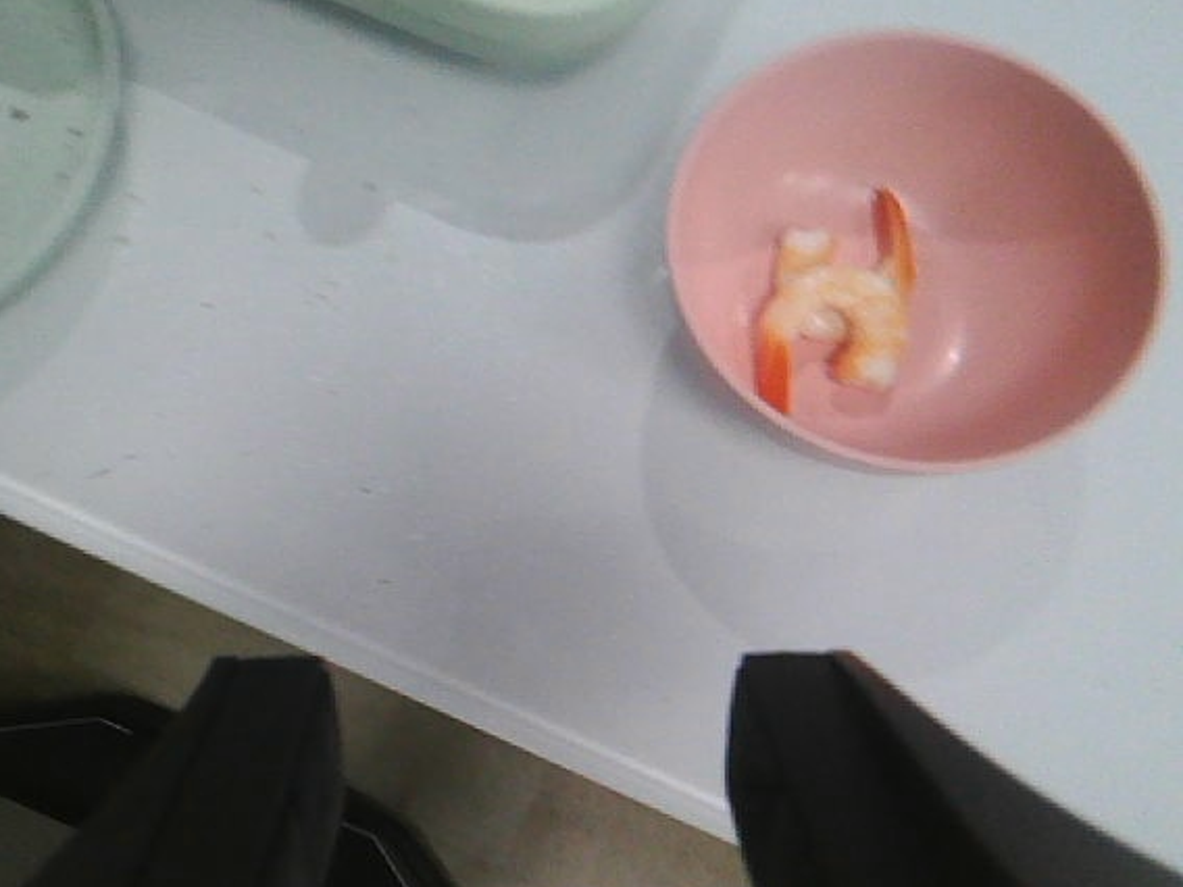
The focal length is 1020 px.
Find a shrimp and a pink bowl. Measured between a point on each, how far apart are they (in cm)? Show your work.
Shrimp: at (846, 307), depth ≈ 31.5 cm
Pink bowl: at (1027, 198), depth ≈ 31.3 cm
Offset across the image ≈ 6.3 cm
Depth offset = 31.5 − 31.3 = 0.2 cm
Distance = √(offset across the image² + depth offset²) = √(6.3² + 0.2²) = 6.3 cm
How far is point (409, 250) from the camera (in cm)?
34.2
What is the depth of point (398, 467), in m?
0.322
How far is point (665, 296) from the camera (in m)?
0.339
